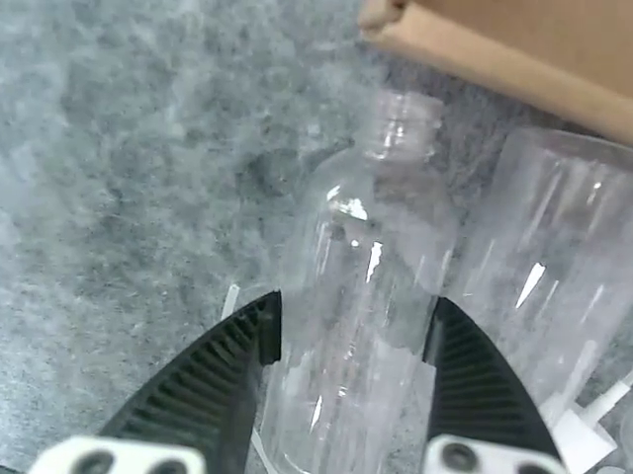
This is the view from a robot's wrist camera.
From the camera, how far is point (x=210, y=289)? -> 5.8 inches
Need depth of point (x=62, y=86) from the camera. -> 4.8 inches
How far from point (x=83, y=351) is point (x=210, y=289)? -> 2.1 inches
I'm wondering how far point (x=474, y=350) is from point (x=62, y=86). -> 5.1 inches
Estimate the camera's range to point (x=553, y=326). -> 5.9 inches
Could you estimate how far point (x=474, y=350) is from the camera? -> 4.3 inches
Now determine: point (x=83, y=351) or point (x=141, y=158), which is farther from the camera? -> point (x=83, y=351)
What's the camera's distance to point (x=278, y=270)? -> 5.6 inches
